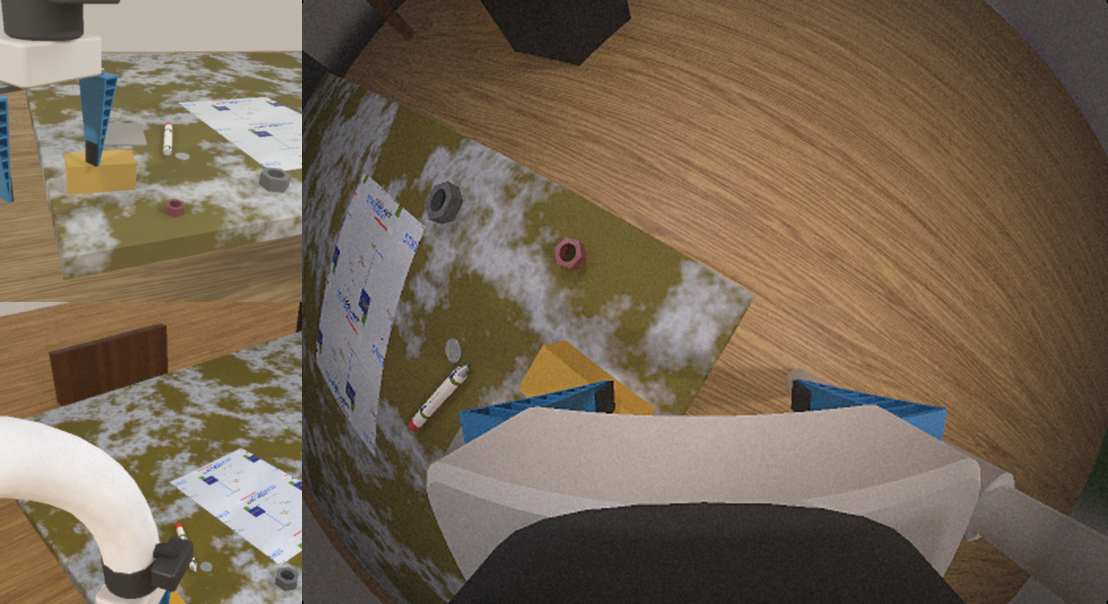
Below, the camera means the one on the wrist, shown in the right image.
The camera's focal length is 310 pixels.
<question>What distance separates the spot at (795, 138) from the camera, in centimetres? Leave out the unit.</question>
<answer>99.7</answer>
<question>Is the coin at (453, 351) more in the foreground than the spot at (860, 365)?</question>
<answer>yes</answer>
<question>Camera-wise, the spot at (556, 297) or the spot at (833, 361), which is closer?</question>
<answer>spot at (556, 297)</answer>
